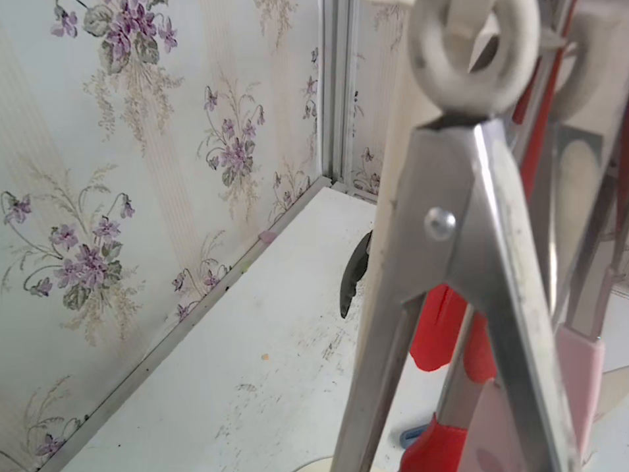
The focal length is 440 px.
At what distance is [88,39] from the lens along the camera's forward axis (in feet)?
1.34

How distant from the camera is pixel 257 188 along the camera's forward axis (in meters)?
0.66

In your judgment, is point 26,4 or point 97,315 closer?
point 26,4

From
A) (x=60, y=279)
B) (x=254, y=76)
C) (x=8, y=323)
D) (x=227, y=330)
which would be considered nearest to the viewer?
(x=8, y=323)

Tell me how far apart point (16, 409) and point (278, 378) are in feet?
0.71

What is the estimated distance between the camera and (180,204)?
541 mm

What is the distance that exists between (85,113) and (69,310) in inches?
6.33

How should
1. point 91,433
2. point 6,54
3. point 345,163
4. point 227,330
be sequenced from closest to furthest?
1. point 6,54
2. point 91,433
3. point 227,330
4. point 345,163

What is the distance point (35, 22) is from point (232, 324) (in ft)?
1.00

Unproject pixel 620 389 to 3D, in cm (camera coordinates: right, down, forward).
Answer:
(33.3, 15.7, 41.5)

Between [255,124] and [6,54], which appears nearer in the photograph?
[6,54]

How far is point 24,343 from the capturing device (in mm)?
418

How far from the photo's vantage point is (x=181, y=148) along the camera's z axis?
52.0cm

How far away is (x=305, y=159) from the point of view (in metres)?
0.75

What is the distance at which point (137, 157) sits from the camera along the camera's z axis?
1.560 ft

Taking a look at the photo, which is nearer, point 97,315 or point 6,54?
point 6,54

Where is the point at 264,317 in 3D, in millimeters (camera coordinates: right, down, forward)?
(-55, 94, 554)

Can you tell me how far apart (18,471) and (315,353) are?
0.899 feet

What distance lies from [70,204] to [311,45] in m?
0.39

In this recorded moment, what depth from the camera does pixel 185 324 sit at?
0.57 m

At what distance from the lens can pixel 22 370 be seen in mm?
421

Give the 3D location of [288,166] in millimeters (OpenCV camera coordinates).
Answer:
(-31, -95, 713)

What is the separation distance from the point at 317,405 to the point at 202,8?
1.274 feet
